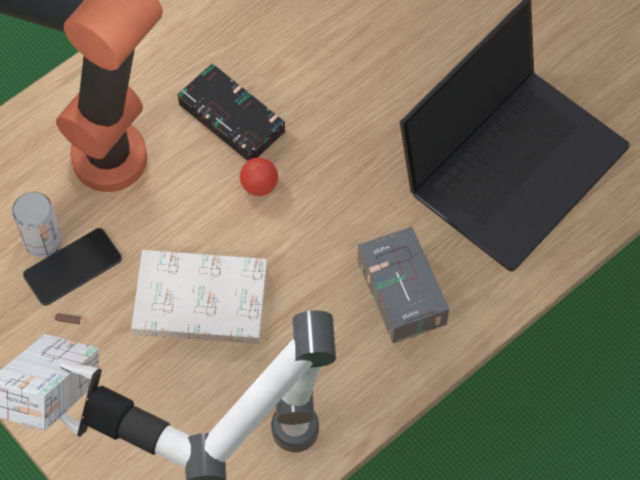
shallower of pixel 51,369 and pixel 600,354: Pixel 51,369.
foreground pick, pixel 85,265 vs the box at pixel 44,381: The box at pixel 44,381.
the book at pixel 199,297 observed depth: 2.74 m.
